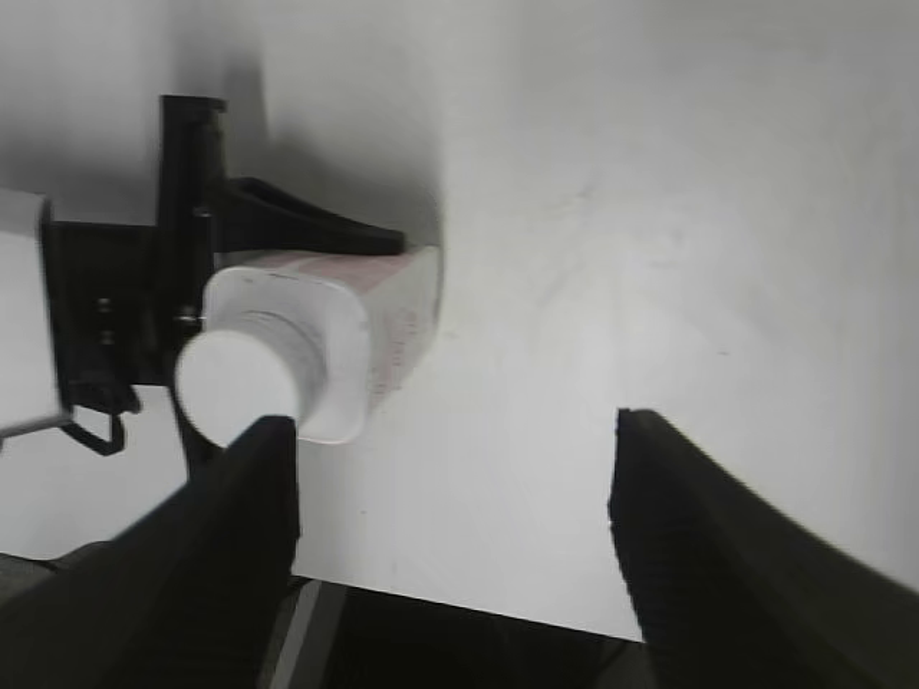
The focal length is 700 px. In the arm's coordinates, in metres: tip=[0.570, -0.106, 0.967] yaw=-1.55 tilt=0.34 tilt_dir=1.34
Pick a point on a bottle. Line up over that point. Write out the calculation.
Bottle: at (310, 336)
Where the gripper would land: (596, 234)
Gap right in the picture ≈ -0.075 m
Gap up in the picture ≈ -0.015 m
Picture right, in the arm's axes = (cos(yaw), sin(yaw)) = (cos(-1.55), sin(-1.55)) = (0.021, -1.000)
Picture up, in the arm's axes = (-sin(yaw), cos(yaw)) = (1.000, 0.021)
Move = gap right × picture right + gap up × picture up = -0.075 × (0.021, -1.000) + (-0.015) × (1.000, 0.021) = (-0.017, 0.075) m
New position = tip + move = (0.570, -0.106) + (-0.017, 0.075) = (0.553, -0.031) m
Length of the move = √((-0.017)² + 0.075²) = 0.077 m
Lined up to begin with (within 0.02 m)? 0.077 ≥ 0.02, so no
